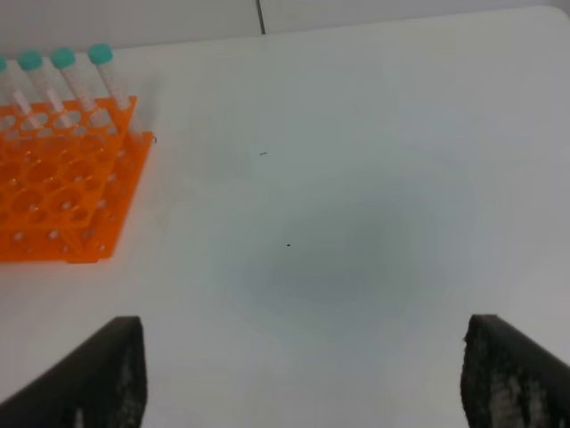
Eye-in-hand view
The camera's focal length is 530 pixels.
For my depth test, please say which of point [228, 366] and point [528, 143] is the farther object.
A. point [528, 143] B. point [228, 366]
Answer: A. point [528, 143]
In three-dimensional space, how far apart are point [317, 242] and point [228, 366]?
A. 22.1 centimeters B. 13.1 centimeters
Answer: B. 13.1 centimeters
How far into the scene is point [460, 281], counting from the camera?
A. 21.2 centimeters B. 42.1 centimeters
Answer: B. 42.1 centimeters
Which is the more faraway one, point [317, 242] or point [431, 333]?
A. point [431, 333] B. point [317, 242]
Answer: B. point [317, 242]
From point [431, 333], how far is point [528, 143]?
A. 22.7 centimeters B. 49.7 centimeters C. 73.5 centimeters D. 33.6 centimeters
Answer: A. 22.7 centimeters
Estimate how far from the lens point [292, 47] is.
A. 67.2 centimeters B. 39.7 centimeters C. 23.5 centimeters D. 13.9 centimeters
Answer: A. 67.2 centimeters
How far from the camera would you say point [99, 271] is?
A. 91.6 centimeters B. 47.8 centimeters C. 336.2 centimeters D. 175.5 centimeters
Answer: B. 47.8 centimeters
